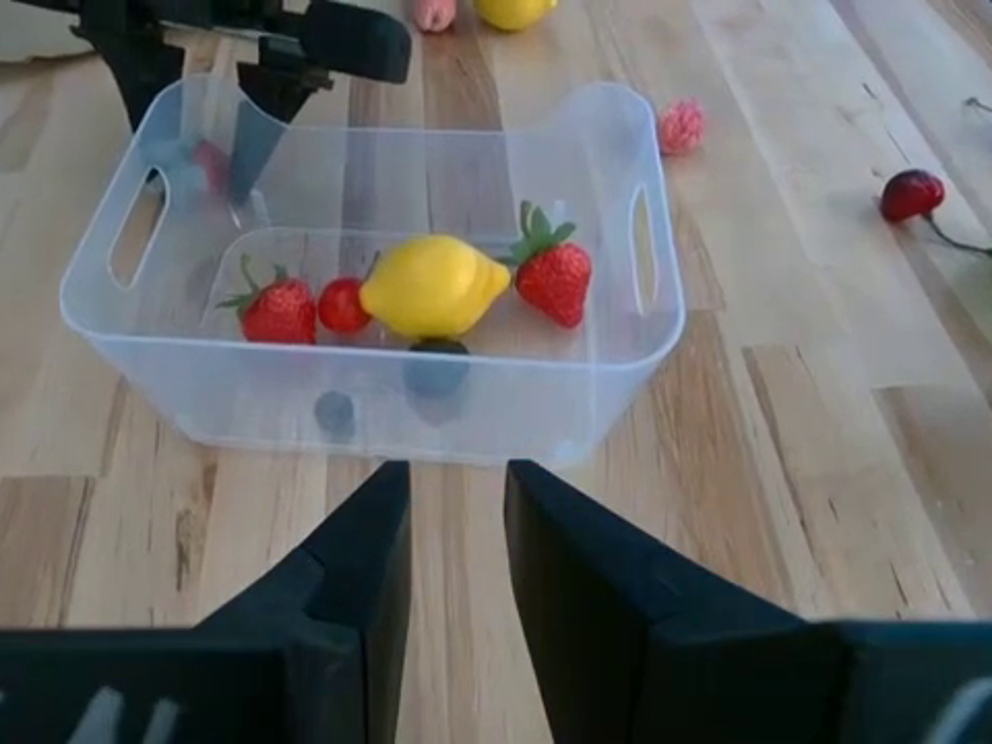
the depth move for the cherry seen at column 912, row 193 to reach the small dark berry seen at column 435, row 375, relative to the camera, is closer
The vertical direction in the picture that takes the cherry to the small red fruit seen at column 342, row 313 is down.
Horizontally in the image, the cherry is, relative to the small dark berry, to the right.
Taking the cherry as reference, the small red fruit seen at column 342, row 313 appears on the left side in the photo.
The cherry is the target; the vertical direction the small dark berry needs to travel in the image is up.
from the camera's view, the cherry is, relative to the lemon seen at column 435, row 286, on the right.
